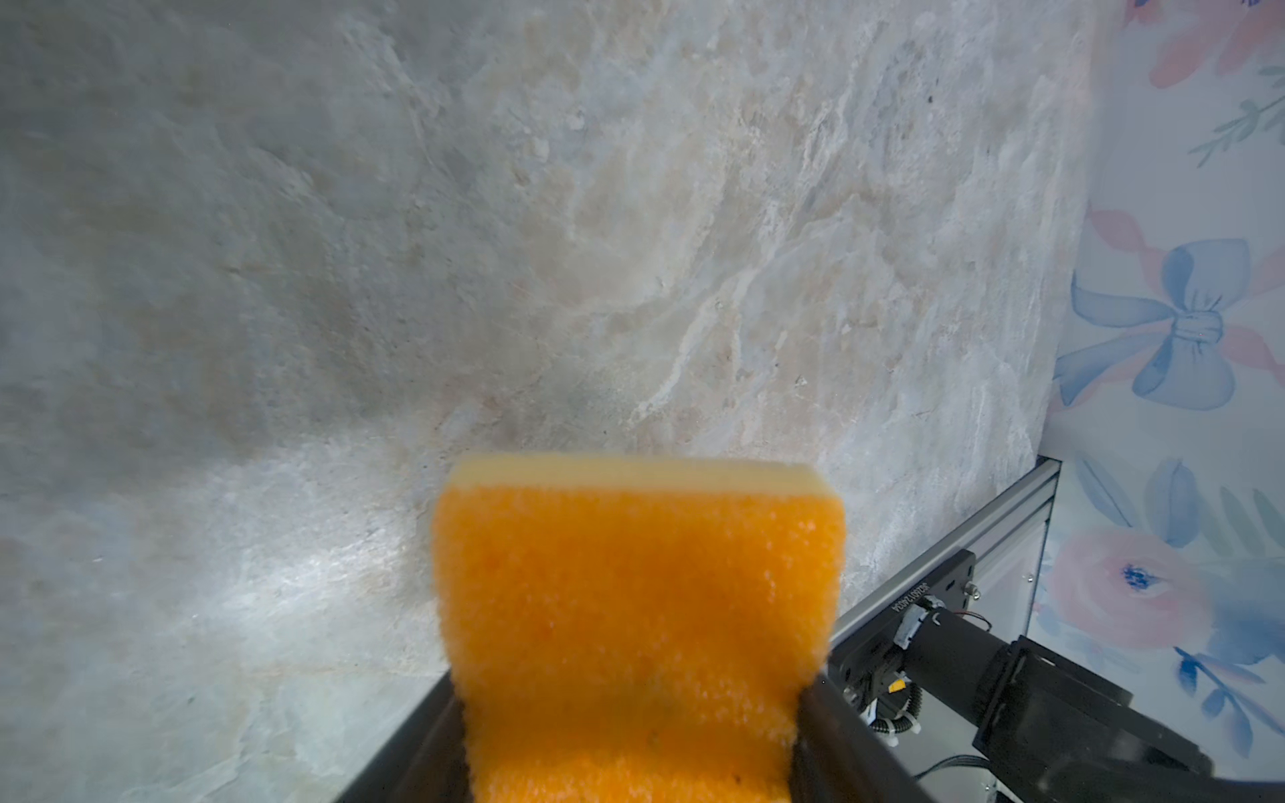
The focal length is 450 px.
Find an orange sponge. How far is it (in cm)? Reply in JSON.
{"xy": [640, 583], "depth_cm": 7.5}
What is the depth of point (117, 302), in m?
0.11
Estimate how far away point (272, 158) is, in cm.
12.0
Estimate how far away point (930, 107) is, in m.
0.26
